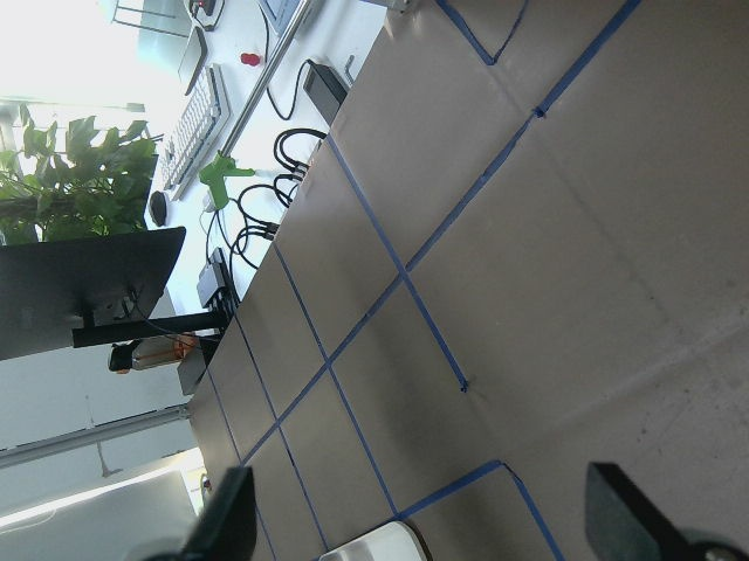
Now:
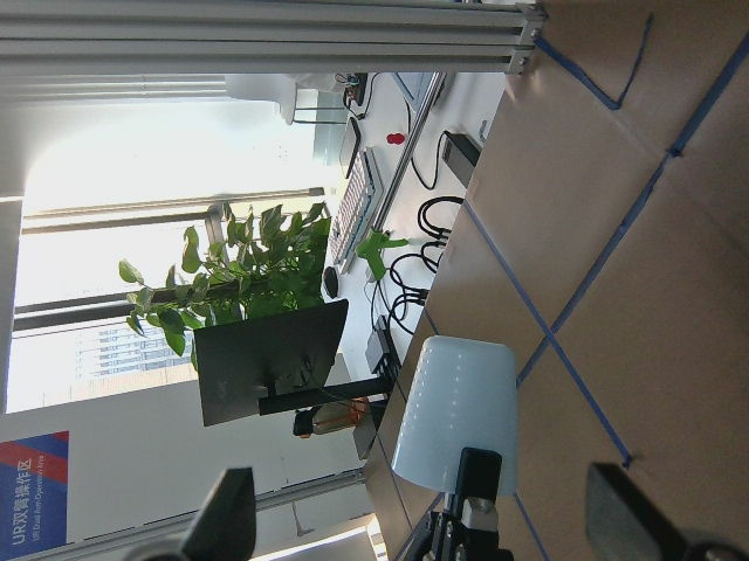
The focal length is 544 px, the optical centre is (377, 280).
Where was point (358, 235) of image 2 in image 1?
[197, 160]
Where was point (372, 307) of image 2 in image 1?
[208, 239]
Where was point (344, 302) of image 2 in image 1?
[180, 229]
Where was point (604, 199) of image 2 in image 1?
[470, 148]
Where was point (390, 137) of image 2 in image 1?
[243, 56]
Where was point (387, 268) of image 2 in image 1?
[232, 197]
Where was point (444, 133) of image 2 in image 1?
[306, 62]
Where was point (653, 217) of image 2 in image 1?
[513, 171]
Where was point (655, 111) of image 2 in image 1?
[527, 72]
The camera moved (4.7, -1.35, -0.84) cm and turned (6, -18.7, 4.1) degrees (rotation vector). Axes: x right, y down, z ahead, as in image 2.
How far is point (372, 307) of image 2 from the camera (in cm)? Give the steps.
In image 1: (208, 239)
Lens distortion: small
Corrected for the turn = (208, 239) rotated by (-6, 18.7, -4.1) degrees = (390, 302)
Disparity in x = 390 − 372 = 18 px
Pixels from centre = 390 − 377 = 13 px
Depth = (focal length × move right − pixels from centre × move ahead) ÷ disparity = (544 × 4.7 − 13 × (-0.84)) ÷ 18 = (2556.8 − (-10.92)) ÷ 18 = 2567.72 ÷ 18 = 142.7 cm
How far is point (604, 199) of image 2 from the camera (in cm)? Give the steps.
In image 1: (470, 148)
Lens distortion: small
Corrected for the turn = (470, 148) rotated by (-6, 18.7, -4.1) degrees = (657, 182)
Disparity in x = 657 − 604 = 53 px
Pixels from centre = 657 − 377 = 280 px
Depth = (focal length × move right − pixels from centre × move ahead) ÷ disparity = (544 × 4.7 − 280 × (-0.84)) ÷ 53 = (2556.8 − (-235.2)) ÷ 53 = 2792 ÷ 53 = 52.7 cm
